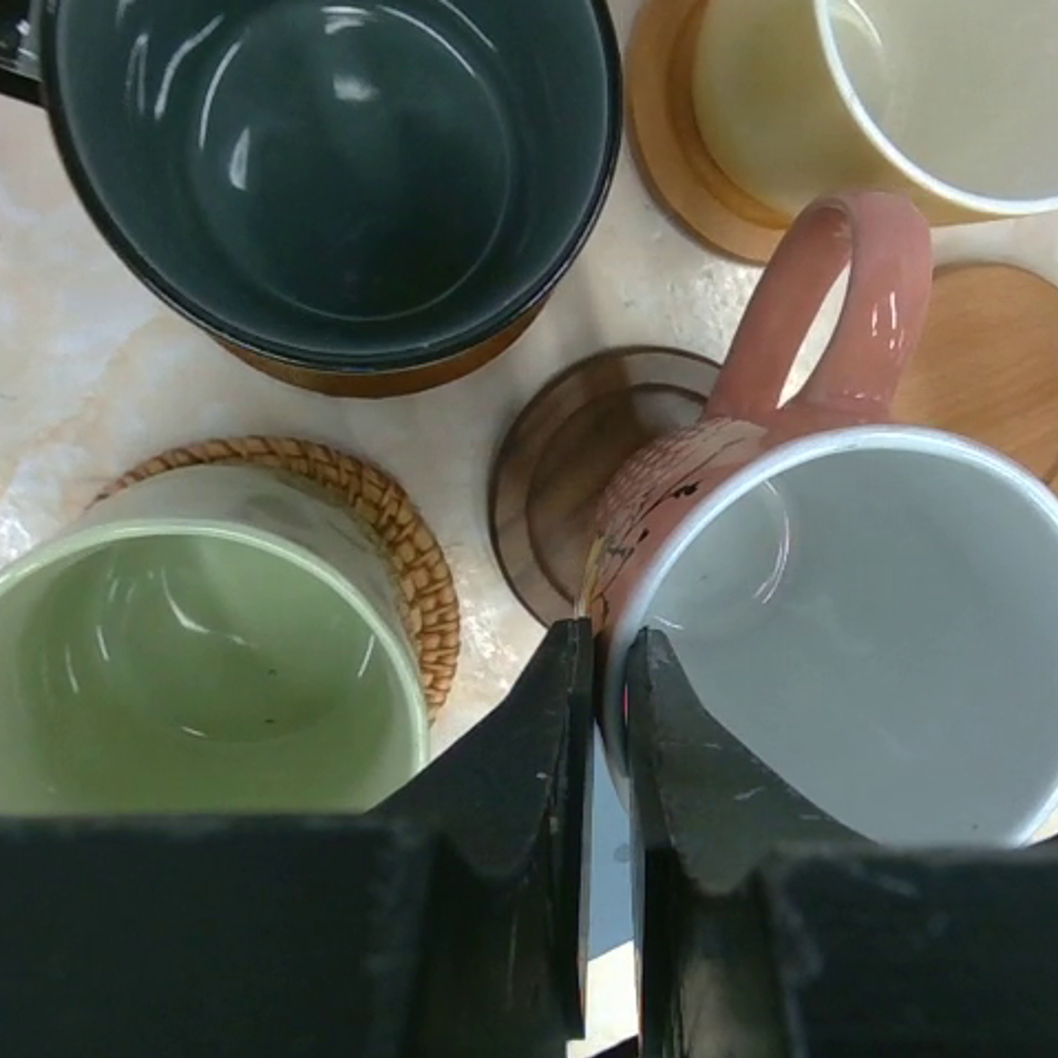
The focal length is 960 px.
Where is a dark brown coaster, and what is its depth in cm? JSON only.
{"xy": [628, 396], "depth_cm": 26.5}
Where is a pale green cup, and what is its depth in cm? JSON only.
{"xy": [173, 672], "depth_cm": 24.6}
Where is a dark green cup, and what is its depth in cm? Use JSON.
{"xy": [341, 160], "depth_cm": 22.8}
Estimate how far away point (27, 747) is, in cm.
18.4
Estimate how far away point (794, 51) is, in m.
0.163
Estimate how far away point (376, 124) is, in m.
0.228
